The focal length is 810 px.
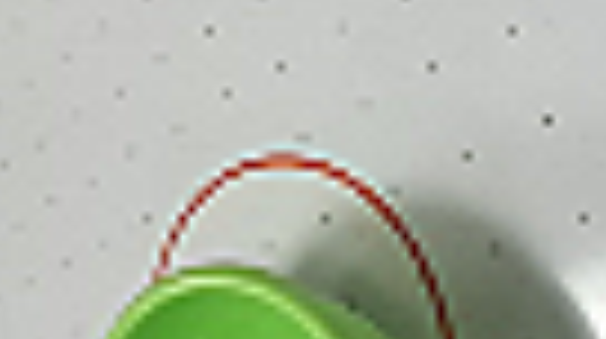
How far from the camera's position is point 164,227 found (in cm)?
29.0

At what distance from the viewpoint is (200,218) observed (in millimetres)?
275

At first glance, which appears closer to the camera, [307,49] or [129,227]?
[307,49]

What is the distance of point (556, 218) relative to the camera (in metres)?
0.190

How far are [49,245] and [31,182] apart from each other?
0.027 metres

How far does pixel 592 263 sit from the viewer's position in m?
0.184

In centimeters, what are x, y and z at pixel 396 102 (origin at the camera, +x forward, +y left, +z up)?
(22.2, -2.6, 1.8)

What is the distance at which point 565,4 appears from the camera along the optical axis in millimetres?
186

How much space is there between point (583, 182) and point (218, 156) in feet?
0.420

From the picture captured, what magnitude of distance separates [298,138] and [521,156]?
0.076m

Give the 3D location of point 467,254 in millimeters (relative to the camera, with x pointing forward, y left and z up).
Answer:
(208, -43, -22)

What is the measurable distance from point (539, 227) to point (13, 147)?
0.240m

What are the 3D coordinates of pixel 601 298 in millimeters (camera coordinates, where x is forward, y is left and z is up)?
(183, -69, -31)

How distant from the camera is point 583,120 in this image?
0.184m

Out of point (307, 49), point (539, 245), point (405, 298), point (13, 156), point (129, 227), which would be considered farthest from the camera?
point (13, 156)

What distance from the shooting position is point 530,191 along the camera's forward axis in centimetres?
19.4

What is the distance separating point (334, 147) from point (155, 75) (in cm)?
8.6

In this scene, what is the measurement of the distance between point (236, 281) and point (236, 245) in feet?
0.239

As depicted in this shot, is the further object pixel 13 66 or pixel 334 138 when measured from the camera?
pixel 13 66

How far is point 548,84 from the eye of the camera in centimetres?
19.0

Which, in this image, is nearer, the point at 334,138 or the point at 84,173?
the point at 334,138

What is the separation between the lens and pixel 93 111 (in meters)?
0.319

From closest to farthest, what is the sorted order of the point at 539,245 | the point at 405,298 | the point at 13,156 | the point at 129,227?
the point at 539,245 < the point at 405,298 < the point at 129,227 < the point at 13,156
